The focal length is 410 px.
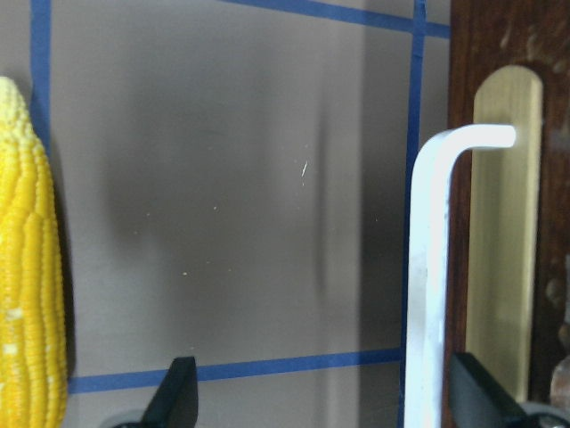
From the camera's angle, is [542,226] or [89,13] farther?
[89,13]

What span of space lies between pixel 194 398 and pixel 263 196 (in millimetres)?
153

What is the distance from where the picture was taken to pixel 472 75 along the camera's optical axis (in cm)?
16.6

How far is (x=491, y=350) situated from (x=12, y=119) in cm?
23.9

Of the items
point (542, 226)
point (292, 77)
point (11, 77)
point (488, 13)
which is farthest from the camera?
point (292, 77)

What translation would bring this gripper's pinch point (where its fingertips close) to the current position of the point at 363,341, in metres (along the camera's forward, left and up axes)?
(0.144, -0.044, -0.035)

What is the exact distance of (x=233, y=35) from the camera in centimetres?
26.2

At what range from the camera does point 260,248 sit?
27.6 centimetres

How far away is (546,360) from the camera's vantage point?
138 mm

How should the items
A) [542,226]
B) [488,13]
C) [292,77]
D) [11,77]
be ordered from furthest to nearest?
[292,77] > [11,77] > [488,13] > [542,226]

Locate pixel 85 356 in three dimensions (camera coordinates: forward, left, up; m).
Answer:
(0.249, 0.121, -0.085)

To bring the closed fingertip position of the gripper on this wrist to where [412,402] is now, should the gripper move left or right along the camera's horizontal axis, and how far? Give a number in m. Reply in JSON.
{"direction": "right", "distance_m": 0.033}

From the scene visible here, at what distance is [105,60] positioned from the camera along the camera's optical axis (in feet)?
0.792

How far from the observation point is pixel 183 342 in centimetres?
26.5

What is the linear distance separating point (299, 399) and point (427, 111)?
0.229m

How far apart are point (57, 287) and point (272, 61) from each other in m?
0.186

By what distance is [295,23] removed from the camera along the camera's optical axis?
27.4cm

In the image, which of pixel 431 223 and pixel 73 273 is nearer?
pixel 431 223

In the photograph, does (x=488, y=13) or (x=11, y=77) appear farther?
(x=11, y=77)

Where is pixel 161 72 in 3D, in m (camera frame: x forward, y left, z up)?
(0.251, 0.076, 0.087)

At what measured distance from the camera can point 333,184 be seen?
289 mm

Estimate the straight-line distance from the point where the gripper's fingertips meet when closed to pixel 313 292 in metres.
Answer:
0.130

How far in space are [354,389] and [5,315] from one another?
227 mm

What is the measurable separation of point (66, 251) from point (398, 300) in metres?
0.228

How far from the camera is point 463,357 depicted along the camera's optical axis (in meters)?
0.138

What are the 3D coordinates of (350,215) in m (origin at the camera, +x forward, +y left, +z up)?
(0.295, -0.045, 0.000)

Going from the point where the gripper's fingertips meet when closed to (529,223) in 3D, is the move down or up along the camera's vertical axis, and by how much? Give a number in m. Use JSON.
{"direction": "up", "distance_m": 0.055}
